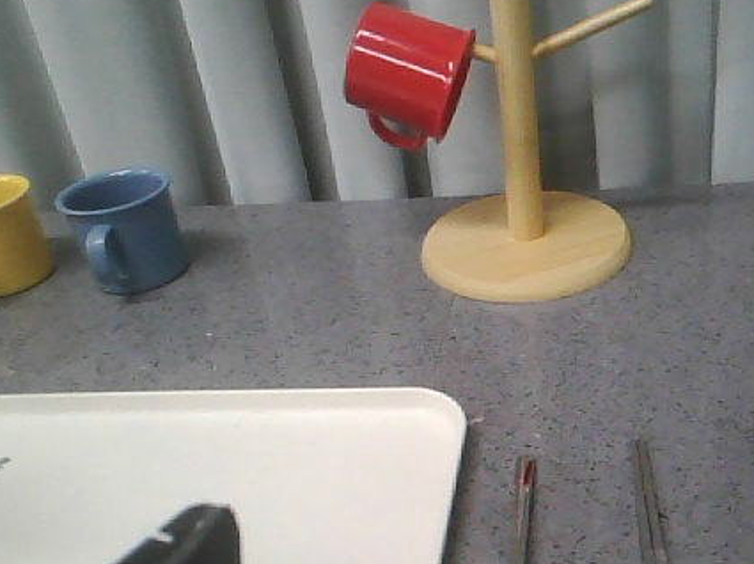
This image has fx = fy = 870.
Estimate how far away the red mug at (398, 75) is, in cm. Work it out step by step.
Actual size ≈ 7.2 cm
Edge pixels: (346, 58), (459, 96)
Size in pixels = √((459 - 346)² + (96 - 58)²) = 119 px
Depth = focal length · actual size / size in pixels = 870 · 7.2 / 119 = 52.6 cm
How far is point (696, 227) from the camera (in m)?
0.624
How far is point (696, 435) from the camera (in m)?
0.439
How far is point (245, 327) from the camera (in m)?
0.563
